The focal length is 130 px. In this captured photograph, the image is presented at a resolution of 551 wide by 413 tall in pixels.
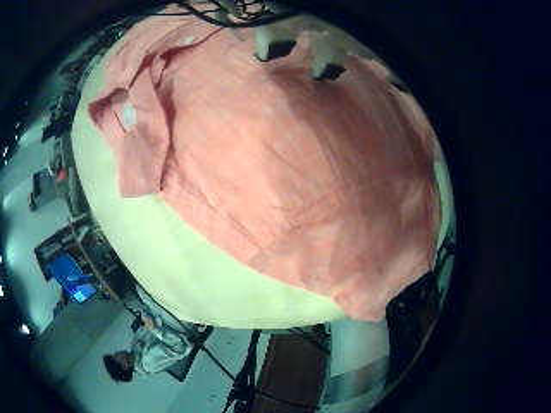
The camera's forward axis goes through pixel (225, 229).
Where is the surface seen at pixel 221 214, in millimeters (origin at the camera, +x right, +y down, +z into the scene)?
(-3, -12, 100)

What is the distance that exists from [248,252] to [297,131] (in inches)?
3.57

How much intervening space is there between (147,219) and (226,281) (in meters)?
0.123

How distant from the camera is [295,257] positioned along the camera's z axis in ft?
0.294

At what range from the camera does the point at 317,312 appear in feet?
0.375

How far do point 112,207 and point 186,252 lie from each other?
171 mm

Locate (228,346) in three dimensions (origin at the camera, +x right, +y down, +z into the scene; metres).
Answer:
(0.036, 1.444, 1.221)

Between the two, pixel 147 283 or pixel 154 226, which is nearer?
pixel 154 226

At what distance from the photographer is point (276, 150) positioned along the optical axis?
6.6 centimetres

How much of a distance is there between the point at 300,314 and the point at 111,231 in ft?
1.244

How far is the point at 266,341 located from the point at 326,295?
5.318ft

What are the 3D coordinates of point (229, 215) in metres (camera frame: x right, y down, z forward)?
(0.004, -0.010, 0.098)

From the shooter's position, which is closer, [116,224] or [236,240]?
[236,240]

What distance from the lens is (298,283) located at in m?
0.097

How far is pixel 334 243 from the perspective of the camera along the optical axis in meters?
0.073

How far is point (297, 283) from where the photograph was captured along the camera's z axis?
0.097 m

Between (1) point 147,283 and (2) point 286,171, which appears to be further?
(1) point 147,283

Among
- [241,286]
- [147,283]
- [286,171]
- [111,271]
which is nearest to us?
[286,171]

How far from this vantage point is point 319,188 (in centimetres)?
6.4

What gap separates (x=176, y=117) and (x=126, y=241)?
231mm

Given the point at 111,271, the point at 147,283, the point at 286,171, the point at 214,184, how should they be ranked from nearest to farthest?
1. the point at 286,171
2. the point at 214,184
3. the point at 147,283
4. the point at 111,271

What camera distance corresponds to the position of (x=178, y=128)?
7.8 centimetres

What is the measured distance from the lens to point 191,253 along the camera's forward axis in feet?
0.462
